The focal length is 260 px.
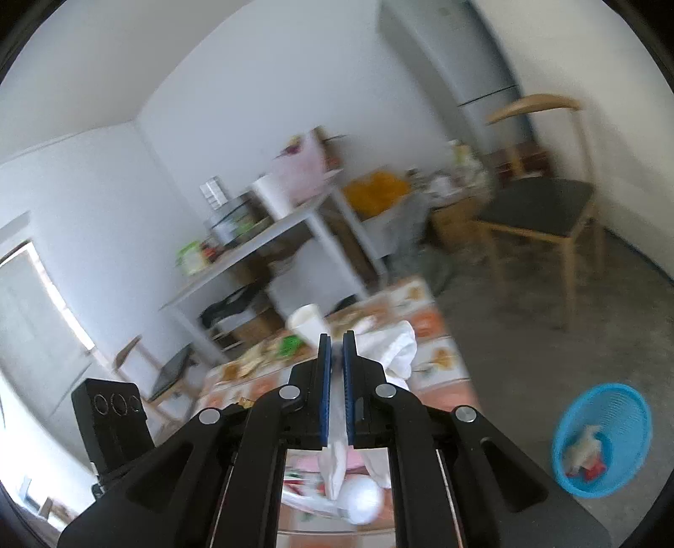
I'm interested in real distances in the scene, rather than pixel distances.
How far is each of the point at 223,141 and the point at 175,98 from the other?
2.961 feet

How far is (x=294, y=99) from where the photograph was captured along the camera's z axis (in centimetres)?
184.2

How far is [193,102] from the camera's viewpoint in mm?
1903

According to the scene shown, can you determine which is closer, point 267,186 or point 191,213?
point 267,186

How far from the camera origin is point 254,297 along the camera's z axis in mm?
1559

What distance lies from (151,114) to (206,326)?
2.57m

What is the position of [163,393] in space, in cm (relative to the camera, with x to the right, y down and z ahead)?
(-98.0, 65.5, 114.3)

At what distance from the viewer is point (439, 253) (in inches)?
50.89

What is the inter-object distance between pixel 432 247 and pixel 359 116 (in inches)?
52.27

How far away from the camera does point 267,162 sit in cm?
215.7

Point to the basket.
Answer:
[602, 441]

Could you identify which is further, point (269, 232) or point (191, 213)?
point (191, 213)

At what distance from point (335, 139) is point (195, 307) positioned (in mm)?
1750

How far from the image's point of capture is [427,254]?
4.151 ft

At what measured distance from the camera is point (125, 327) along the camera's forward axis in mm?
1462

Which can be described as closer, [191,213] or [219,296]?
[219,296]

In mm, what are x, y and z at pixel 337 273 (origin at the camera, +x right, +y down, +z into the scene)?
(18, -37, 1691)

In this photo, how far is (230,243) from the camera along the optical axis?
1.25 m
